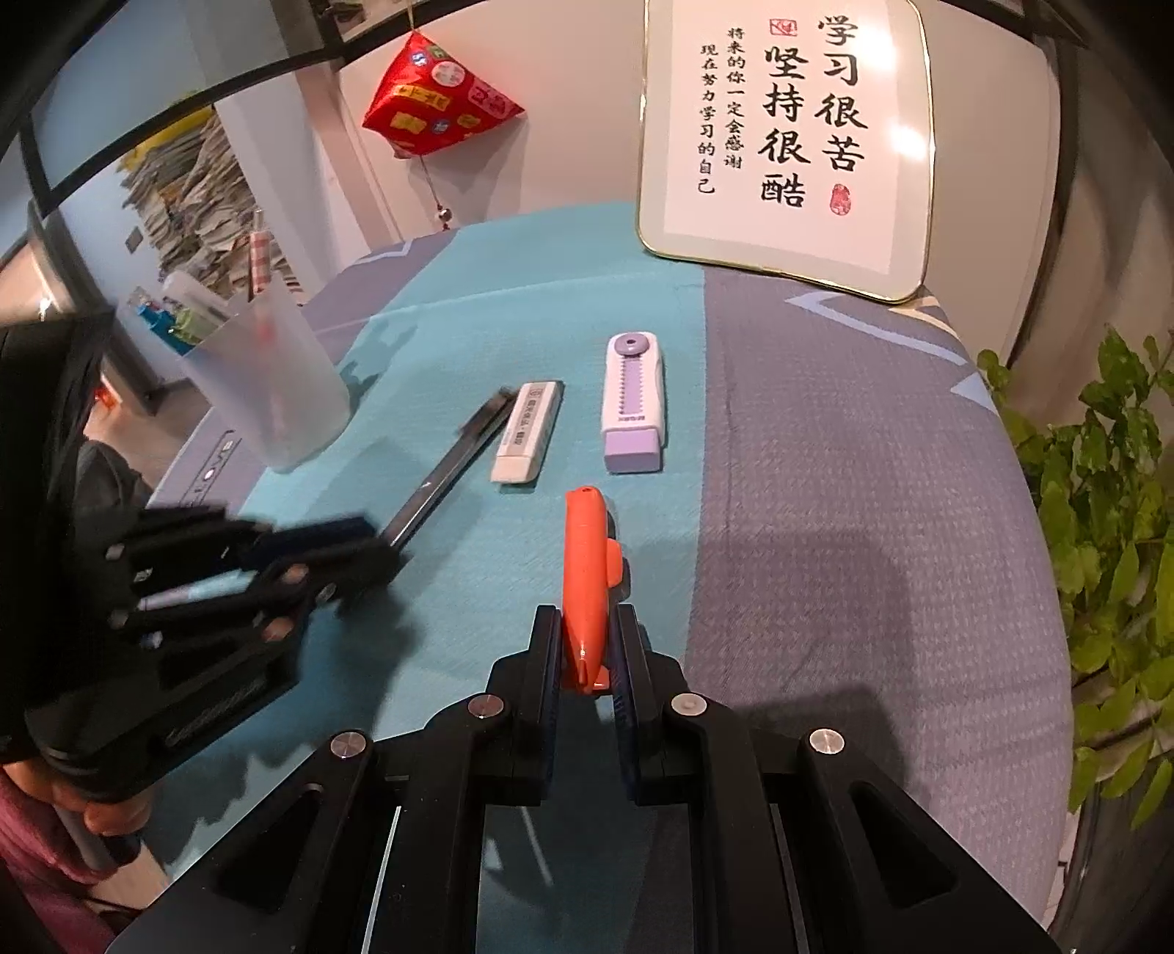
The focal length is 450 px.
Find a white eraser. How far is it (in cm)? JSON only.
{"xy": [536, 409], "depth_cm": 18.8}
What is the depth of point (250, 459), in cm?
24.2
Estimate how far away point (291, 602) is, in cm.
11.1
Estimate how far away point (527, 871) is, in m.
0.093
